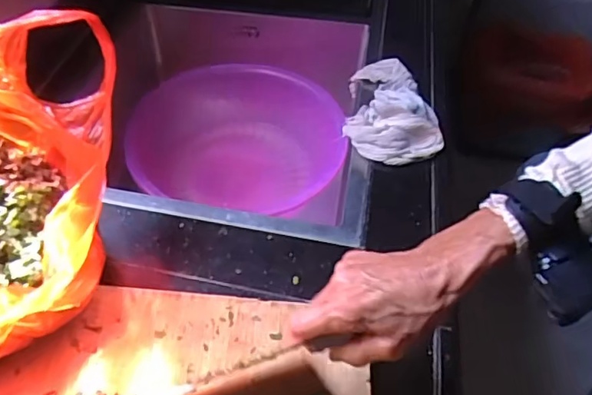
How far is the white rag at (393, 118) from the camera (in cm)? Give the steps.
Endpoints: (393, 58), (393, 165)
Actual size ≈ 14.6 cm
Size in the image = 165 - 58 = 107 px
Focal length ≈ 530 px
Distance = focal length · actual size / size in the image = 530 · 14.6 / 107 = 72.3 cm
